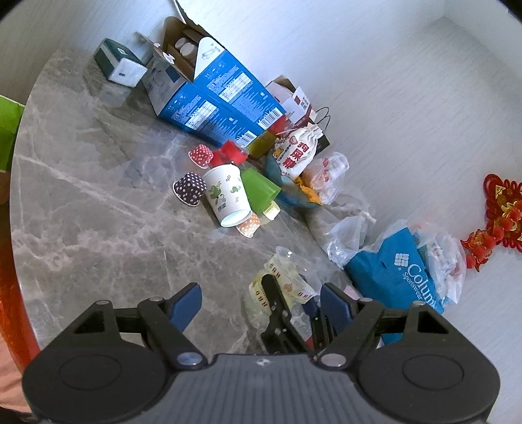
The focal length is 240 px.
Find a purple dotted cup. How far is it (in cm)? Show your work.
Location: (189, 188)
Edges: (180, 178), (200, 201)
Span in pixels = √((200 − 180)² + (201 − 178)²) = 30 px
Actual span ≈ 4.5 cm
Distance from the camera = focal length × actual span / span in pixels = 240 × 4.5 / 30 = 36.0 cm
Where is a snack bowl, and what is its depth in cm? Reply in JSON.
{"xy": [294, 192], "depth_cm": 70.5}
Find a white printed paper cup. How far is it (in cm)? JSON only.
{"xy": [227, 199], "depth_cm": 35.6}
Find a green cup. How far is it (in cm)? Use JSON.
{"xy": [259, 189], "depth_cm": 49.2}
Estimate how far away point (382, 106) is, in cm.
99.8
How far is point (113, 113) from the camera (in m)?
0.324
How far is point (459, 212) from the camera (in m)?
0.840
